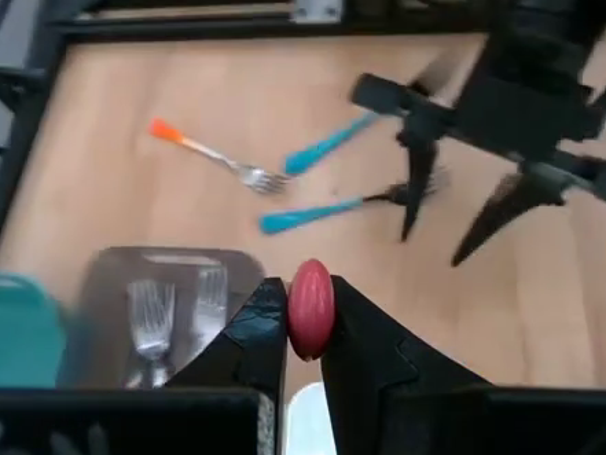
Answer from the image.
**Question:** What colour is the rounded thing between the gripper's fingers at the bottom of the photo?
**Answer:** Pinkish red

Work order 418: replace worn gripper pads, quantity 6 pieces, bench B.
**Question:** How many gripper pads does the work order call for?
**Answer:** 6 pieces

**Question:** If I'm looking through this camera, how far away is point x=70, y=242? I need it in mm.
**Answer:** 420

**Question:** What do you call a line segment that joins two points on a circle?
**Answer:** It is called a chord.

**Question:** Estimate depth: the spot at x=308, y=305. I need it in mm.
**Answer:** 91

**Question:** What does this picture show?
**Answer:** A robot gripper holds a small object above a wooden surface with several forks, a tray and part of another robot arm in view.

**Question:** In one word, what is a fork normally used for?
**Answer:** Eating

